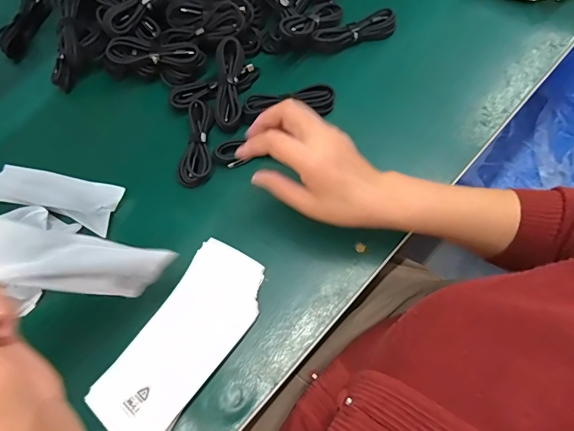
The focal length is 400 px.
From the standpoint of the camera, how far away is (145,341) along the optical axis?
0.382m

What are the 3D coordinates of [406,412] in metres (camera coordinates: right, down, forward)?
(0.068, 0.113, 0.233)

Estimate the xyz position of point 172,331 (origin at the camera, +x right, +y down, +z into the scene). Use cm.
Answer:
(-11.6, 11.6, 39.0)

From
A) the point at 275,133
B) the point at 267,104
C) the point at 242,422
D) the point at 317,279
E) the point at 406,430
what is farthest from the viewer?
the point at 267,104

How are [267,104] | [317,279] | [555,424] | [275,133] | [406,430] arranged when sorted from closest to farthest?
[555,424], [406,430], [275,133], [317,279], [267,104]

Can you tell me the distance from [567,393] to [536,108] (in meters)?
1.425

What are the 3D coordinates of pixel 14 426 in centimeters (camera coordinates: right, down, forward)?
(-14.6, 11.3, 20.1)

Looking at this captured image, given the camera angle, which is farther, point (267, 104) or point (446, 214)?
point (267, 104)

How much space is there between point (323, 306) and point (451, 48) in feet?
1.631

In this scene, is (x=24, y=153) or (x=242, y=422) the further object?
(x=24, y=153)

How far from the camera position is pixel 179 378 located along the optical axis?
1.221 feet

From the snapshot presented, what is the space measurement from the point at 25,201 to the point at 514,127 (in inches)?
55.87

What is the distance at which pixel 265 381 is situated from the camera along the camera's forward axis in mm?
381

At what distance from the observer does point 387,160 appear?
2.884 ft

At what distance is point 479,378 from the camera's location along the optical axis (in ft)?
0.729

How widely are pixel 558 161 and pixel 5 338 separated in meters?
1.453

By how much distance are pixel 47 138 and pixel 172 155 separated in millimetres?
170

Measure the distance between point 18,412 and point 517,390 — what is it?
264mm

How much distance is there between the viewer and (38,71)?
1.763ft

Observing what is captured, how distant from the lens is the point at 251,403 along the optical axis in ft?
1.231

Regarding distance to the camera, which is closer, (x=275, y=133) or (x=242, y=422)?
(x=275, y=133)

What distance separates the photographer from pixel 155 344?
0.383 m

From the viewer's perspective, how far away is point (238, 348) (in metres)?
0.391
